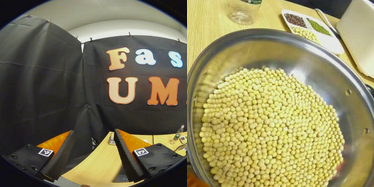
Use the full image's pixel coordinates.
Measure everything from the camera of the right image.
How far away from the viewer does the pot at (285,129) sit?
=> 0.265 meters
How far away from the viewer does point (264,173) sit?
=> 0.216 meters
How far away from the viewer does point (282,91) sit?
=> 0.300 meters
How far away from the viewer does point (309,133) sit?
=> 0.280 meters
